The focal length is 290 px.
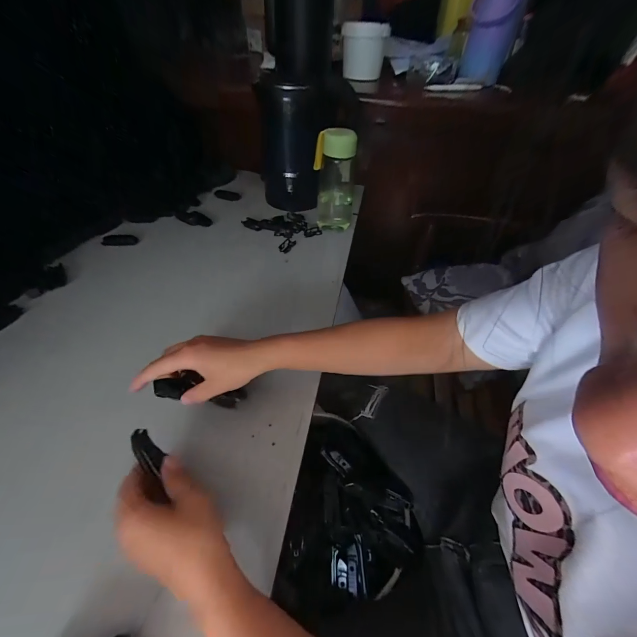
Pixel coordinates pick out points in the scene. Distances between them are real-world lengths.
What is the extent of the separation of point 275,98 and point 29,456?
0.69 meters

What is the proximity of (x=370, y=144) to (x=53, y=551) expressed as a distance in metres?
0.95

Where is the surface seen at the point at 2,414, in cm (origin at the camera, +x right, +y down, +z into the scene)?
(-40.4, 12.3, 37.5)

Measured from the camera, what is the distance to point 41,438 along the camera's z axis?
379 millimetres

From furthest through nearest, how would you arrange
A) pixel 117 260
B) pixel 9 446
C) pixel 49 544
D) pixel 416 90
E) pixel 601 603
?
pixel 416 90 > pixel 117 260 > pixel 9 446 > pixel 49 544 > pixel 601 603

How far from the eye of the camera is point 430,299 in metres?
0.77

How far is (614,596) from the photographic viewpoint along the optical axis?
0.17 metres

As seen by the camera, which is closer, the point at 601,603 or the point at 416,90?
the point at 601,603

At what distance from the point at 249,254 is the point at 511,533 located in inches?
24.31

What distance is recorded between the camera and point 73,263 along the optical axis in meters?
0.59

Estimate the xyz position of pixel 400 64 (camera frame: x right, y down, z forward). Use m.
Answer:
(0.227, -0.702, 0.812)

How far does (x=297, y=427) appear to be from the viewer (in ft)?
1.20

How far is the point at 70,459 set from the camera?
14.90 inches

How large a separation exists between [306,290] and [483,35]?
0.71m

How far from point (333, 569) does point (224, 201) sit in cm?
76.7

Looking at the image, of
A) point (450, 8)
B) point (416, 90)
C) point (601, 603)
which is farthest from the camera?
point (450, 8)

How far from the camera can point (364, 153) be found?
807mm

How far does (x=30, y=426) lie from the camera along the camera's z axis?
14.98 inches

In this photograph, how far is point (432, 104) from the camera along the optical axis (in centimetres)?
70.9

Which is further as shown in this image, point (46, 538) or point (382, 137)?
point (382, 137)

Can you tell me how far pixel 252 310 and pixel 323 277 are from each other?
0.20 meters

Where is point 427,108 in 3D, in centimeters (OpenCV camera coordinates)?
(26.8, -51.4, 72.0)

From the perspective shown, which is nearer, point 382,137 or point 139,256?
point 139,256
